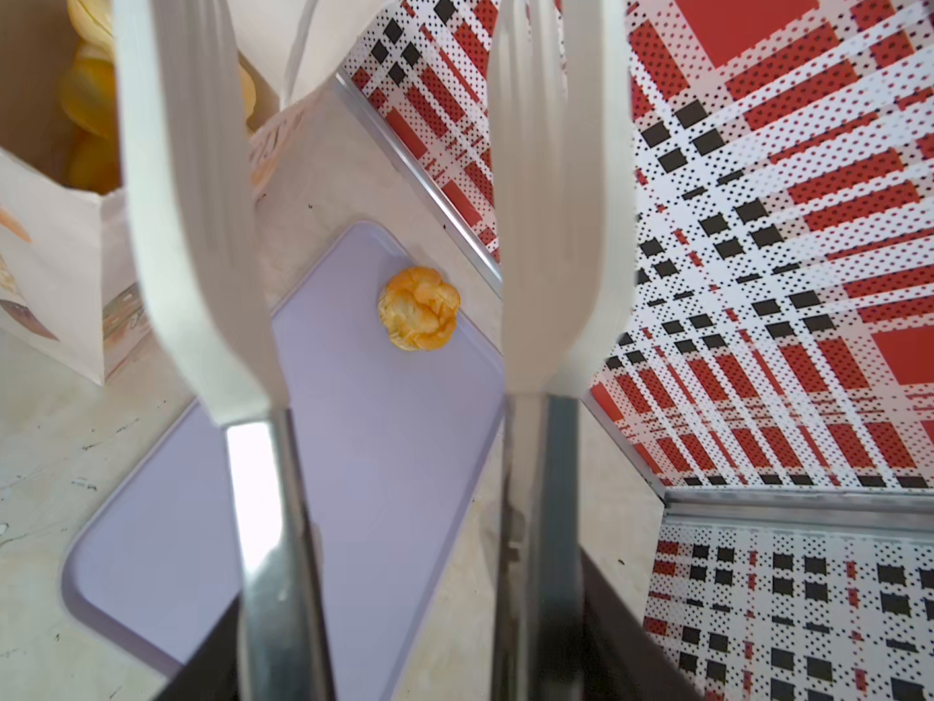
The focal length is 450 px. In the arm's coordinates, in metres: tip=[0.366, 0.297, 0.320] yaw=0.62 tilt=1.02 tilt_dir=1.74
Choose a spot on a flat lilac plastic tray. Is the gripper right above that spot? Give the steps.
Flat lilac plastic tray: pixel (380, 470)
Spot straight below the gripper: (413, 549)
Offset right in the image ≈ 0.167 m (measured in the arm's xy plane; from this camera angle, the point appears left of the landing spot)
Offset up in the image ≈ 0.033 m
Image right, in the arm's axes = (cos(yaw), sin(yaw)) = (cos(0.62), sin(0.62)) = (0.814, 0.581)
Image up, in the arm's axes = (-sin(yaw), cos(yaw)) = (-0.581, 0.814)
Move = offset right × image right + offset up × image up = 0.167 × (0.814, 0.581) + 0.033 × (-0.581, 0.814) = (0.117, 0.124) m
Target = tip + move = (0.366, 0.297) + (0.117, 0.124) = (0.483, 0.421) m
Distance to move = √(0.117² + 0.124²) = 0.170 m
Lined up (within 0.02 m)? 0.170 ≥ 0.02, so no
